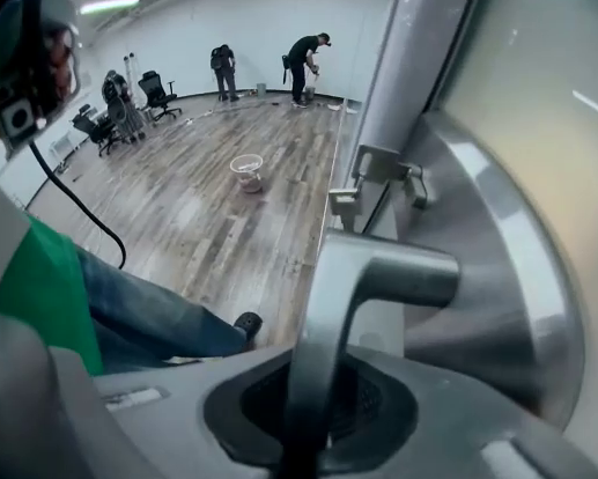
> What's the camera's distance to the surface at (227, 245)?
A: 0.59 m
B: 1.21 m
B
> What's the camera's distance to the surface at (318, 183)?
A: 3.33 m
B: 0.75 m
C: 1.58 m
C
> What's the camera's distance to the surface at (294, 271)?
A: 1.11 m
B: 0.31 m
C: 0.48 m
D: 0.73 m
A
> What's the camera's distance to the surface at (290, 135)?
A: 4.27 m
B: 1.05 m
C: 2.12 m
C
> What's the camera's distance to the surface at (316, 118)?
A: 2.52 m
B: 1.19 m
A
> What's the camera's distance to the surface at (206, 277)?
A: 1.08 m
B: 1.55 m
A
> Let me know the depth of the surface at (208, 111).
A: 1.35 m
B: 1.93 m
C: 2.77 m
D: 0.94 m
C
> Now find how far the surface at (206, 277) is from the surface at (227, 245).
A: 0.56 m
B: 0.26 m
B
